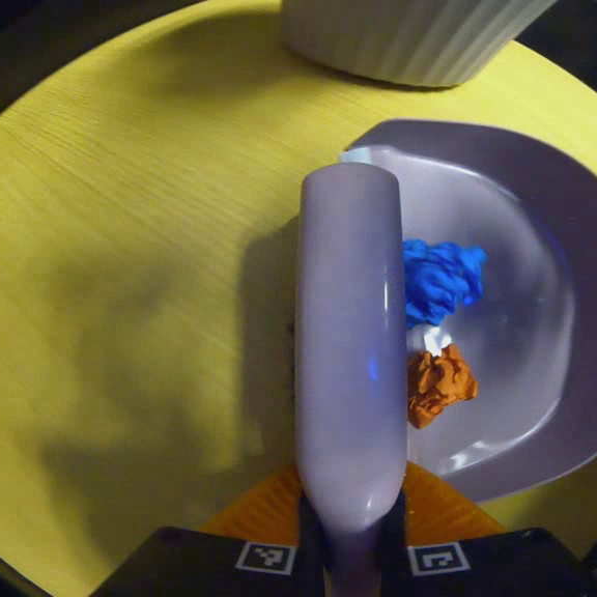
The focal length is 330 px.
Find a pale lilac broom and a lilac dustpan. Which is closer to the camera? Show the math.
Pale lilac broom: at (351, 327), depth: about 10.9 cm
Lilac dustpan: at (567, 307), depth: about 17.9 cm
Comparison: 10.9 < 17.9
Closer to the camera: pale lilac broom
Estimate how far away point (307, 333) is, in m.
0.111
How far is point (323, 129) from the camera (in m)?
0.178
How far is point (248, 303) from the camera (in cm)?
16.0
